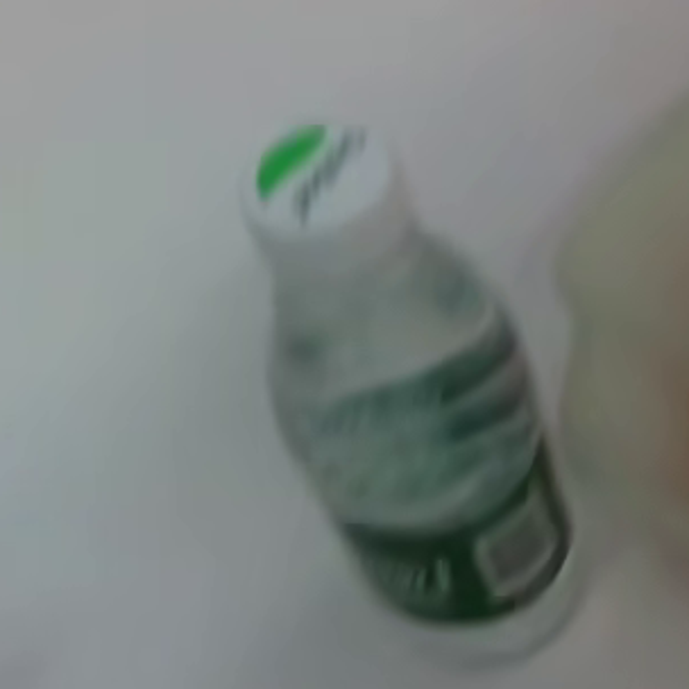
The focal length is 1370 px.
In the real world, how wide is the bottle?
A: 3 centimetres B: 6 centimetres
B
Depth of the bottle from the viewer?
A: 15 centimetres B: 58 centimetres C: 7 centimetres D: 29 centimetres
D
